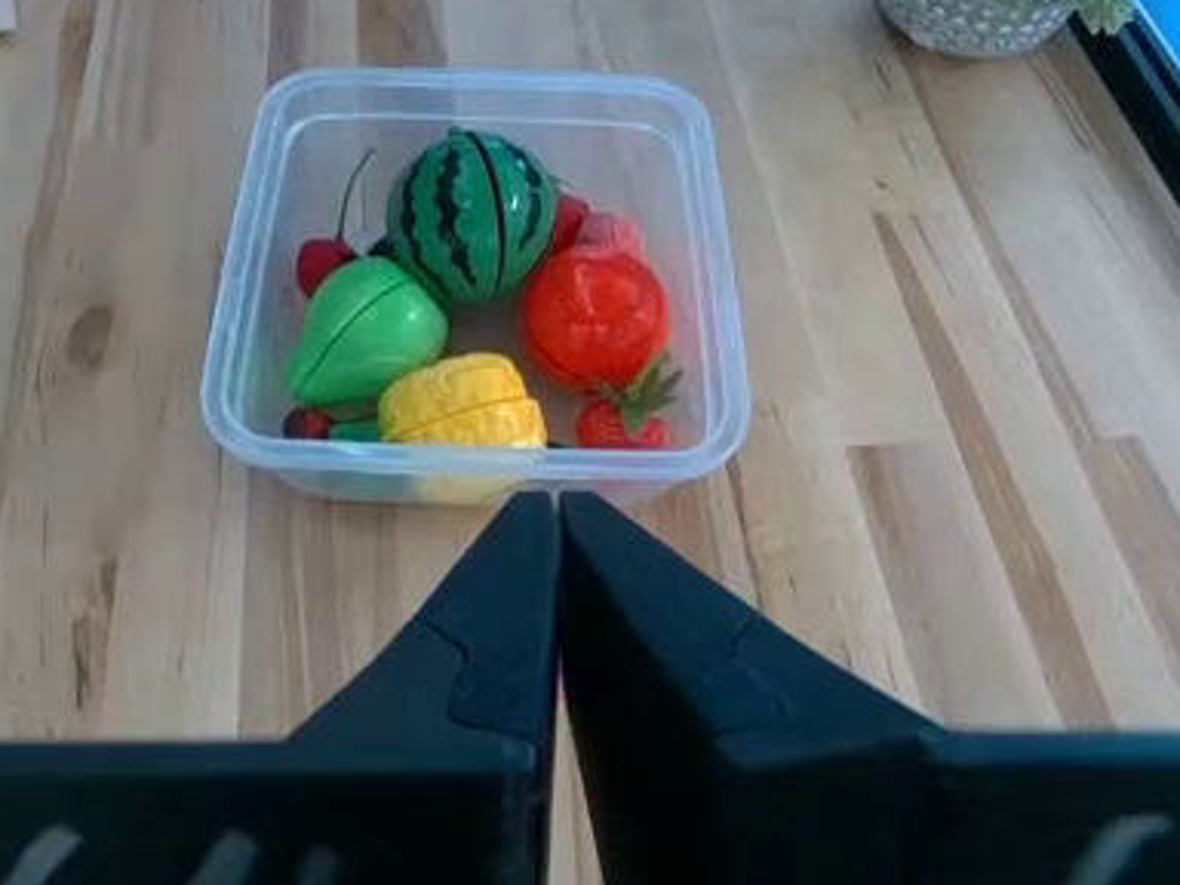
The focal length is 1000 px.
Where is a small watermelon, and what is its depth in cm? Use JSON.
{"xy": [474, 195], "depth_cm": 36.9}
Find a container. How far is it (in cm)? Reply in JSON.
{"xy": [619, 127], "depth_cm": 39.1}
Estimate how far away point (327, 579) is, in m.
0.343
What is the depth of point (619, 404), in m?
0.360
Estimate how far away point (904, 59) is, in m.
0.490
